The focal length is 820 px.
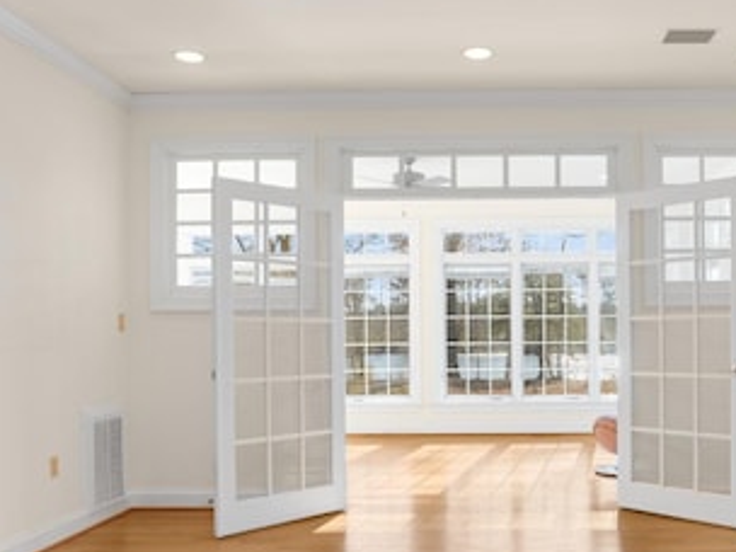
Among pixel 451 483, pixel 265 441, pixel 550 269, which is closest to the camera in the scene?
pixel 265 441

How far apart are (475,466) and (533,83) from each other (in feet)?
11.0

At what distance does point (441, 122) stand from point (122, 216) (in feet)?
7.16

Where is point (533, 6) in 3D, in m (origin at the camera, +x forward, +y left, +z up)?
(4.03, -0.82, 1.31)

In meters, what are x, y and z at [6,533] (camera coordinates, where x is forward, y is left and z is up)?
(4.34, 1.76, -1.29)

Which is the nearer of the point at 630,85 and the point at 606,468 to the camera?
the point at 630,85

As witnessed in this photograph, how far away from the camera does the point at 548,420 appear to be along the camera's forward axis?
29.0ft

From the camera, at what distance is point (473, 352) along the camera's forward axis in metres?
9.26

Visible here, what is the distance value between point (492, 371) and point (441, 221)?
1.80 metres

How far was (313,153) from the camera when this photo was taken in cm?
566

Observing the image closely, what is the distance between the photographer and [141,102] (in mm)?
5839

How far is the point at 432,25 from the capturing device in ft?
14.3

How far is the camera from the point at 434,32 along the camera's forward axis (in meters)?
4.45

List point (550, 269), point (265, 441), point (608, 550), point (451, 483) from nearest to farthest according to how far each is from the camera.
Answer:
1. point (608, 550)
2. point (265, 441)
3. point (451, 483)
4. point (550, 269)

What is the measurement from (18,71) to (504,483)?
13.4 feet

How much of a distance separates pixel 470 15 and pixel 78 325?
2.87 m

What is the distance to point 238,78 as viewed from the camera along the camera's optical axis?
17.7 ft

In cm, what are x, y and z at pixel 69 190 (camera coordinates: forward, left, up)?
(510, 167, 48)

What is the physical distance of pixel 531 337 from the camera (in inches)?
361

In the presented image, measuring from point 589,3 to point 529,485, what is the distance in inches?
138

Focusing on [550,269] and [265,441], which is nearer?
[265,441]

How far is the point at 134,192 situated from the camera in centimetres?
580

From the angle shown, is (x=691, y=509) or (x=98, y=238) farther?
(x=98, y=238)
